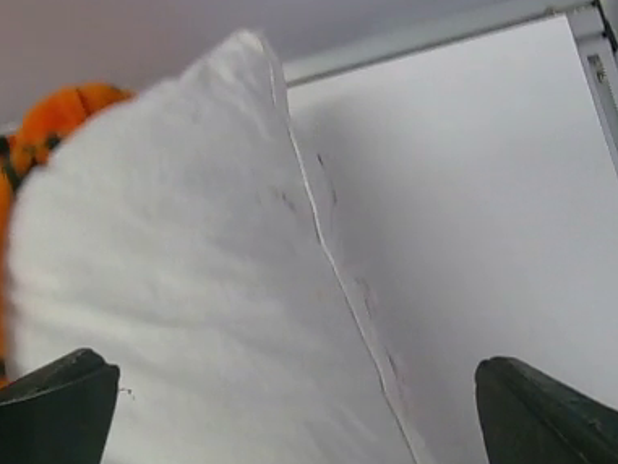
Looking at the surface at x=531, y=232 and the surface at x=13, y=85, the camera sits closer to the surface at x=531, y=232.
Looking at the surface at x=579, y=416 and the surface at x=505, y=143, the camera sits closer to the surface at x=579, y=416.
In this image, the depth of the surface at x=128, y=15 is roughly 52 cm.
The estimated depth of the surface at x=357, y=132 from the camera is 53 cm.
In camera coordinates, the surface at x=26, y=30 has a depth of 51 cm.
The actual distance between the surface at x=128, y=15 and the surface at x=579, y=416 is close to 50 cm.
